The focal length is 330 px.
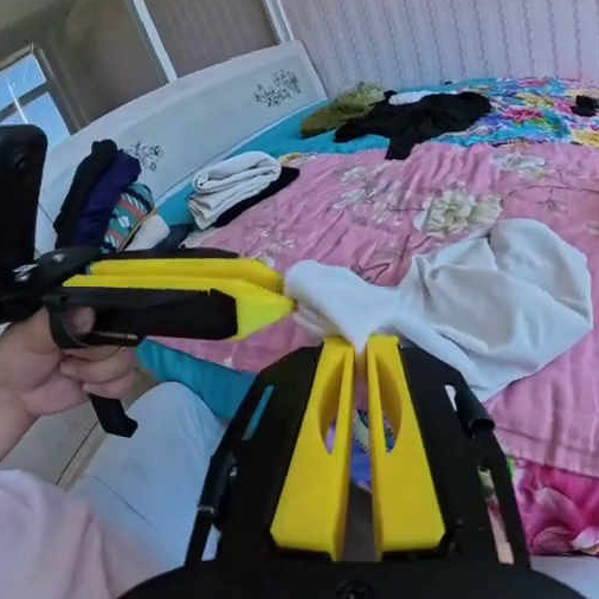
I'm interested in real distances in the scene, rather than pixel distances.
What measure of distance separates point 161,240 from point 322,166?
1.953 ft

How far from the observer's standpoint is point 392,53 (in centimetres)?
183.2

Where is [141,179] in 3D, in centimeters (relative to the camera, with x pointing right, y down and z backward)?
(-74.9, -56.5, -145.9)

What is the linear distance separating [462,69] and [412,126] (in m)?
1.088

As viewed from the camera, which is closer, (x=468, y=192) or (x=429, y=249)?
(x=429, y=249)

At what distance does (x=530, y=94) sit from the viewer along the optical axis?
3.772ft

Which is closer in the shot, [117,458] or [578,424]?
[578,424]

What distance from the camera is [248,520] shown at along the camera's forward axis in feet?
0.193

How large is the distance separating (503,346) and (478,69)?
6.904 ft

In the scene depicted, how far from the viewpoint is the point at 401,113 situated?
1233 millimetres

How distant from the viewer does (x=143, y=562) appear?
0.284m

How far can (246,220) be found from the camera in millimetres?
996

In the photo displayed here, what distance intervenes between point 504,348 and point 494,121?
3.612 ft

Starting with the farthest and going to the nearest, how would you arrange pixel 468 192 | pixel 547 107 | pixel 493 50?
1. pixel 493 50
2. pixel 547 107
3. pixel 468 192

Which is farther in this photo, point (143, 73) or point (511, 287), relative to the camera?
point (143, 73)

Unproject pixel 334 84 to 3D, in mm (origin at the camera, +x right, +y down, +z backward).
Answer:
(201, -1606, -2232)

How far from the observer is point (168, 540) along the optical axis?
1.110 feet

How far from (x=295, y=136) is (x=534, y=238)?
1502 millimetres

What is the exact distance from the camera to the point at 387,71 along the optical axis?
1.944 meters

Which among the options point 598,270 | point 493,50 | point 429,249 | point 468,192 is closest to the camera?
point 598,270

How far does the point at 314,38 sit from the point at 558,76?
1.623m

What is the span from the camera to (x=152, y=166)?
4.922ft

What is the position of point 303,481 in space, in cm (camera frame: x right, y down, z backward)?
(0.0, 3.9, -6.6)
